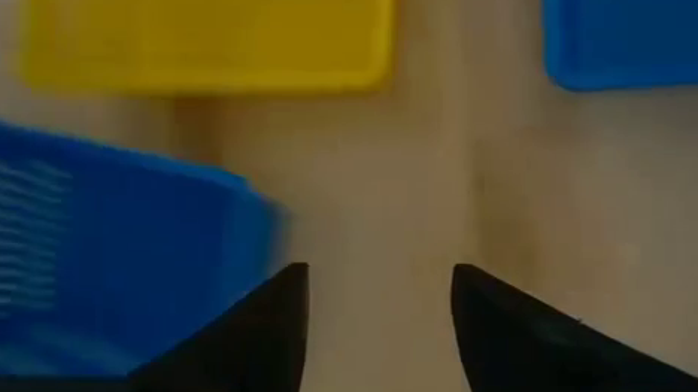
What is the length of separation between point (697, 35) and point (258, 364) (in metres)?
0.179

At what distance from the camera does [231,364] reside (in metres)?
0.061

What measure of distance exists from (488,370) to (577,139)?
0.119 meters

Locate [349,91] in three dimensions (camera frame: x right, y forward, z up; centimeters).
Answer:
(0.0, 20.3, 4.4)

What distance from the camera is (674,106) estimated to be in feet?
0.545

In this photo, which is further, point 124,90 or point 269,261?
point 269,261

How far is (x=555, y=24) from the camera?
126 mm

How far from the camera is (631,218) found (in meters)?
0.171

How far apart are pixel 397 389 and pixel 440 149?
0.100 metres

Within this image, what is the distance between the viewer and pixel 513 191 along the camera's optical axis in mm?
183

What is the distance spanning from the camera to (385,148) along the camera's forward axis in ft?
0.651

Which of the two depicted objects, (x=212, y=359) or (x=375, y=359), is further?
(x=375, y=359)

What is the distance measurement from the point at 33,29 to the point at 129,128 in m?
0.062

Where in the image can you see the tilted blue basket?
[88, 255]

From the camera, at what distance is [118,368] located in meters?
0.198

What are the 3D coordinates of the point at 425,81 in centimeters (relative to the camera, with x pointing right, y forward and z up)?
(3.0, 19.3, 4.6)

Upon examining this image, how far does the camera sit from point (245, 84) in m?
0.177

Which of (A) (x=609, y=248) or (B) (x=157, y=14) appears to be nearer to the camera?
(A) (x=609, y=248)
